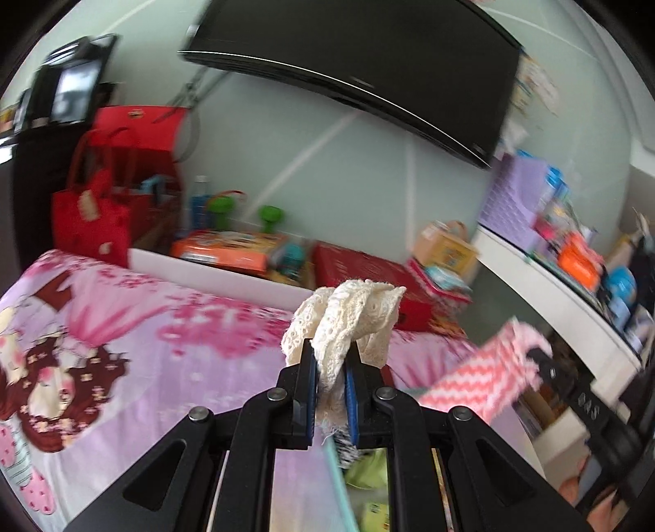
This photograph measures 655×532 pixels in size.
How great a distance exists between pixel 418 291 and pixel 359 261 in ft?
0.67

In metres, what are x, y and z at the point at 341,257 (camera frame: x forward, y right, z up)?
(0.729, 0.043, 0.070)

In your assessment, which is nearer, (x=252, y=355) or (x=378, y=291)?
(x=378, y=291)

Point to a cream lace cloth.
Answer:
[348, 319]

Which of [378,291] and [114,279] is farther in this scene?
[114,279]

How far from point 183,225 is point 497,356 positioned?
0.83m

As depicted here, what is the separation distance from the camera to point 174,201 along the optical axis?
0.61 m

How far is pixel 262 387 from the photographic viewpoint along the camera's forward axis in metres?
0.32

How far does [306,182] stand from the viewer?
710mm

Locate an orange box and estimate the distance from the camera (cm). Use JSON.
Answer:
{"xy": [229, 249], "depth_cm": 50.2}

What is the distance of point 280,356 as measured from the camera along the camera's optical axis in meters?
0.39

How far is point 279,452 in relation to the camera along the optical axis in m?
0.24

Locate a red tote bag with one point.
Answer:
(92, 221)

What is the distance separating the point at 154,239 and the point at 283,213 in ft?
1.21

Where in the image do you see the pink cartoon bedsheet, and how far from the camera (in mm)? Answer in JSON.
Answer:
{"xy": [135, 335], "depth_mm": 293}

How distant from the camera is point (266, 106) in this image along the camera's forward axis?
0.57 metres

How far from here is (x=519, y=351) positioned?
16.3 centimetres

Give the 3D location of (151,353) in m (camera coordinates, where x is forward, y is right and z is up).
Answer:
(0.285, -0.249, -0.102)

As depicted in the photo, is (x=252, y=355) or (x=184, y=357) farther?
(x=252, y=355)

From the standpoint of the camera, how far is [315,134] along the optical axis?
2.100ft

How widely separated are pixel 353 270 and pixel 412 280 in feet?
0.78
